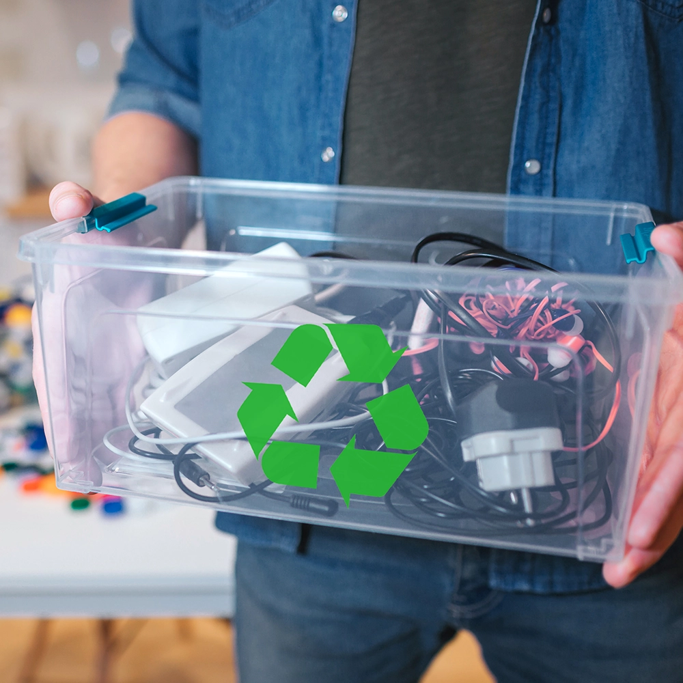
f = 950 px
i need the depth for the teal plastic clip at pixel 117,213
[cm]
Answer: 58.1 cm
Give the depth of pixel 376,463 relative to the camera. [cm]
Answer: 52.9 cm
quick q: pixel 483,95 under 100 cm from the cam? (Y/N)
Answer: Y
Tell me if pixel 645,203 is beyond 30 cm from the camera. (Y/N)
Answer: Y
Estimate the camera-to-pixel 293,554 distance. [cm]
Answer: 69.4 cm
